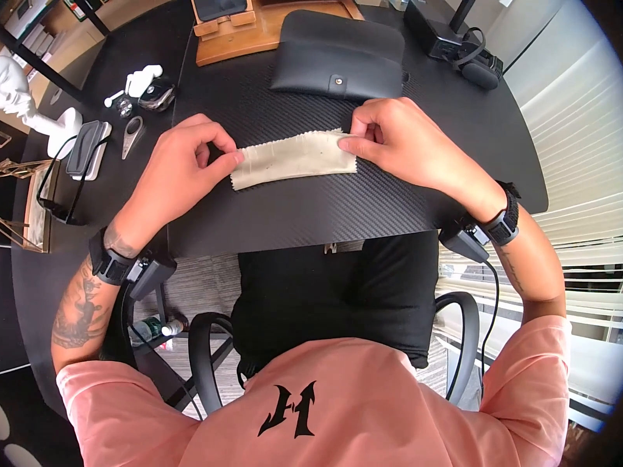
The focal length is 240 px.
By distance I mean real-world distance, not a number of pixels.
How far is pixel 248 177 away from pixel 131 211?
0.413ft

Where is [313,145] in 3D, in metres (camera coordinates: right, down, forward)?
(0.004, -0.096, 0.249)

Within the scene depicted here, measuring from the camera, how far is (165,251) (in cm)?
24.2

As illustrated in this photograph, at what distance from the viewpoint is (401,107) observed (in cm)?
18.0

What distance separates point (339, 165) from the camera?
24.7 centimetres

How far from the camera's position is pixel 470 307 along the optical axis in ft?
1.326

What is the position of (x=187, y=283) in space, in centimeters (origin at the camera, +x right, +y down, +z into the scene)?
(-57.5, 24.0, 99.9)

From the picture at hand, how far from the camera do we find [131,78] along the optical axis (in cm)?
25.7

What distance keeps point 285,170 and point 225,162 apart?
64 mm

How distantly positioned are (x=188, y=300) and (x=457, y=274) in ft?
4.303

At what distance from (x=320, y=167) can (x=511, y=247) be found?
0.235 meters

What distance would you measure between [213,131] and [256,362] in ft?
1.500

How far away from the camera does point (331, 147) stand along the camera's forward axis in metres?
0.249

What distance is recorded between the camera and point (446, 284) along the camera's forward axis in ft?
3.072

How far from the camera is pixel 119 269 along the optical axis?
0.177 meters

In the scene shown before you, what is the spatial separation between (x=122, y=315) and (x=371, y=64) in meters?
0.465

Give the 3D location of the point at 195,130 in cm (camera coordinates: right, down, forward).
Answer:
(-10.9, -9.8, 19.3)

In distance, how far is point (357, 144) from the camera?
22.7cm
